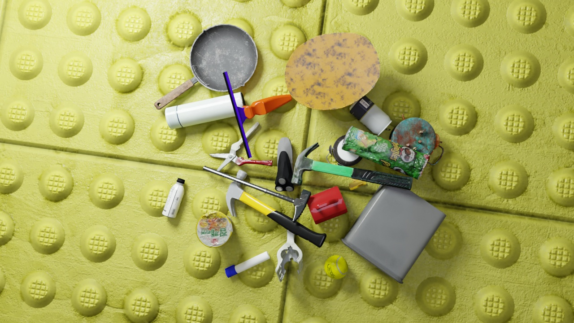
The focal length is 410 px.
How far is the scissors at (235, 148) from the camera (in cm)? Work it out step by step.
Edge pixels: (258, 122), (217, 170)
Physical size across the line of sight ≈ 18.6 cm
Apparent size = √((258 − 217)² + (170 − 122)²) = 63 px
Distance from the camera = focal length × physical size / apparent size = 410 × 18.6 / 63 = 121.0 cm
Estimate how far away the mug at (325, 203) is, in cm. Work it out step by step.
Edge pixels: (310, 211), (343, 198)
Physical size across the line of sight ≈ 9.9 cm
Apparent size = √((343 − 310)² + (211 − 198)²) = 35 px
Distance from the camera = focal length × physical size / apparent size = 410 × 9.9 / 35 = 116.0 cm
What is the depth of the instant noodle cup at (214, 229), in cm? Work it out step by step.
Edge pixels: (195, 230), (233, 230)
Physical size across the line of sight ≈ 10.6 cm
Apparent size = 233 − 195 = 38 px
Distance from the camera = focal length × physical size / apparent size = 410 × 10.6 / 38 = 114.4 cm
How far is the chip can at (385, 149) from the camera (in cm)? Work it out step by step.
Edge pixels: (345, 137), (424, 167)
Physical size across the line of sight ≈ 22.9 cm
Apparent size = √((424 − 345)² + (167 − 137)²) = 85 px
Distance from the camera = focal length × physical size / apparent size = 410 × 22.9 / 85 = 110.5 cm
